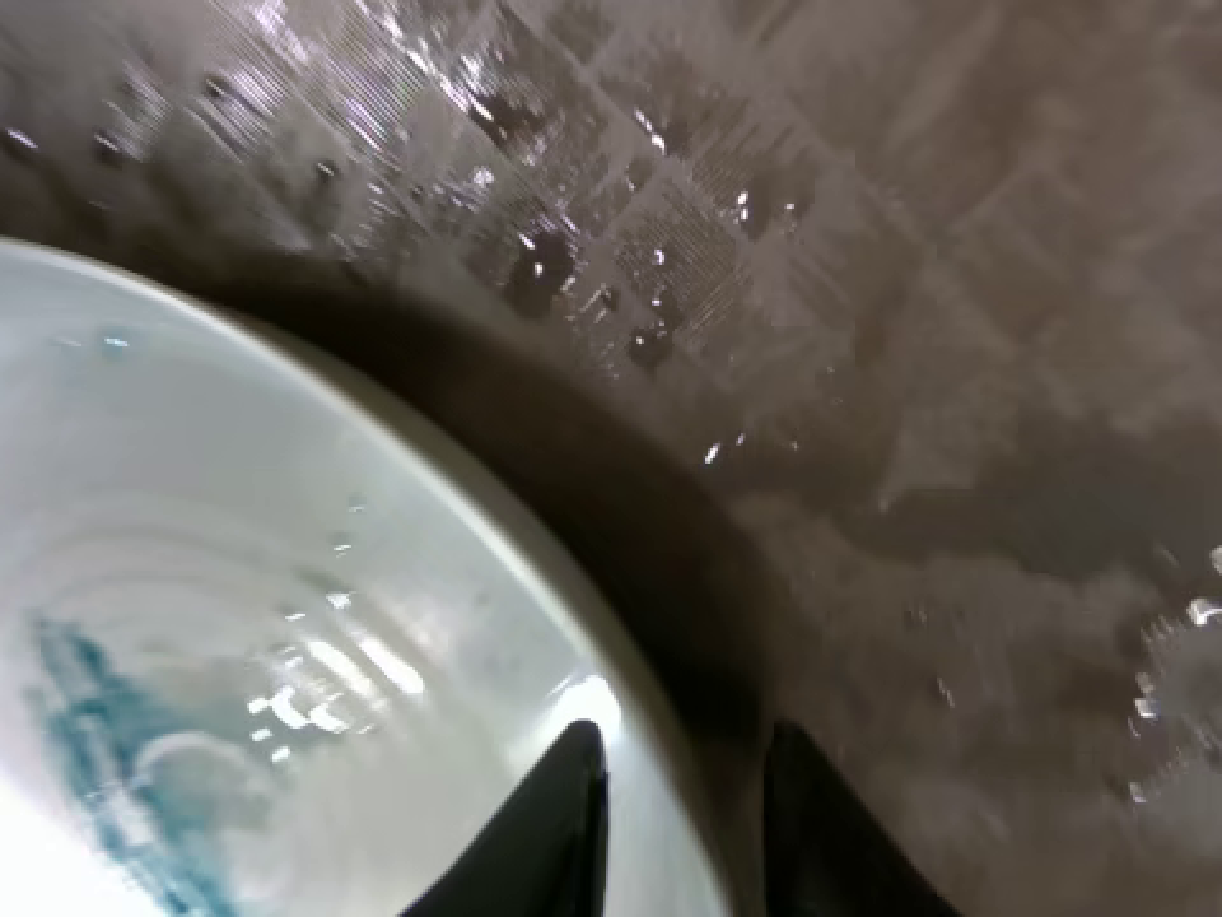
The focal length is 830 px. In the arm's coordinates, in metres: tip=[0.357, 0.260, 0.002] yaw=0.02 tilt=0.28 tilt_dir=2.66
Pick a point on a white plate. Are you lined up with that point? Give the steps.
White plate: pixel (248, 640)
Where the gripper would land: (701, 715)
Offset right in the picture ≈ -0.064 m
Offset up in the picture ≈ 0.002 m
Picture right, in the arm's axes = (cos(yaw), sin(yaw)) = (cos(0.02), sin(0.02)) = (1.000, 0.020)
Picture up, in the arm's axes = (-sin(yaw), cos(yaw)) = (-0.020, 1.000)
Move = offset right · picture right + offset up · picture up = -0.064 · (1.000, 0.020) + 0.002 · (-0.020, 1.000) = (-0.064, 0.001) m
Target = tip + move = (0.357, 0.260) + (-0.064, 0.001) = (0.293, 0.261) m
Length of the move = √((-0.064)² + 0.001²) = 0.064 m
Lined up (within 0.02 m)? 0.064 ≥ 0.02, so no
